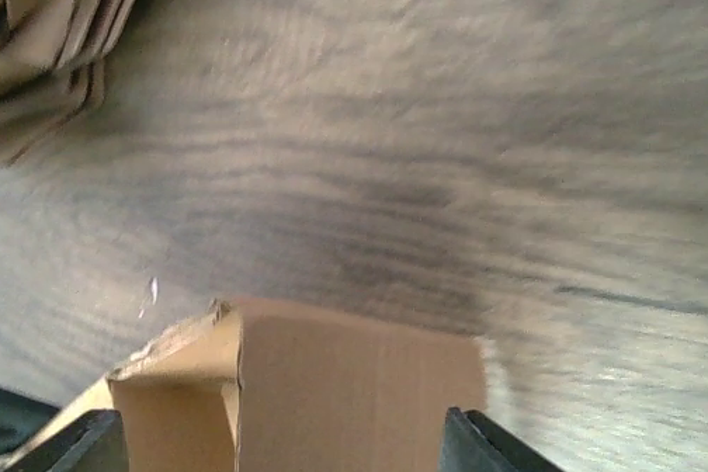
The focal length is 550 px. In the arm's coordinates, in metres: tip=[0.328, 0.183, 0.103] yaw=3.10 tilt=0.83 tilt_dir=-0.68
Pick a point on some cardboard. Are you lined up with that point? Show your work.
Cardboard: pixel (284, 420)
Spot straight below the gripper: (414, 392)
Offset right in the image ≈ -0.008 m
Offset up in the image ≈ 0.000 m
Image right, in the arm's axes = (cos(yaw), sin(yaw)) = (cos(3.10), sin(3.10)) = (-0.999, 0.042)
Image up, in the arm's axes = (-sin(yaw), cos(yaw)) = (-0.042, -0.999)
Move = offset right * image right + offset up * image up = -0.008 * (-0.999, 0.042) + 0.000 * (-0.042, -0.999) = (0.008, 0.000) m
New position = tip + move = (0.328, 0.183) + (0.008, 0.000) = (0.336, 0.183) m
Length of the move = sqrt(0.008^2 + 0.000^2) = 0.008 m
Lined up (within 0.02 m)? 0.008 < 0.02, so yes
